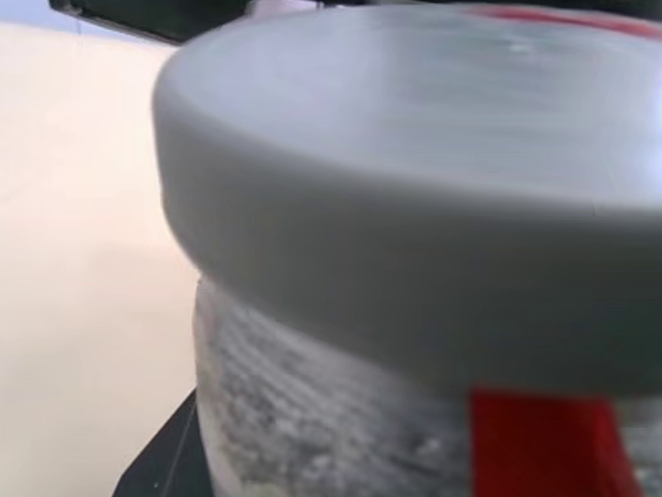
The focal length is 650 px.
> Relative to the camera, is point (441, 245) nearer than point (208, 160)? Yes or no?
yes
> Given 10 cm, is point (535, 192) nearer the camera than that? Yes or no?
yes
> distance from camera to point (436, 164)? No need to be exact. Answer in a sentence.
Point (436, 164) is at a depth of 7 cm.
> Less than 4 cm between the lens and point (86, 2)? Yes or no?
no
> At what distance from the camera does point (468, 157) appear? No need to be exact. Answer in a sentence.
From the viewpoint of this photo, point (468, 157) is 7 cm away.
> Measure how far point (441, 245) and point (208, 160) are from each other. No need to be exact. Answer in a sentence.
A straight line from point (441, 245) to point (208, 160) would be 4 cm long.
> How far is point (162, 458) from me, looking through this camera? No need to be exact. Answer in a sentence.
The distance from the camera to point (162, 458) is 7 cm.
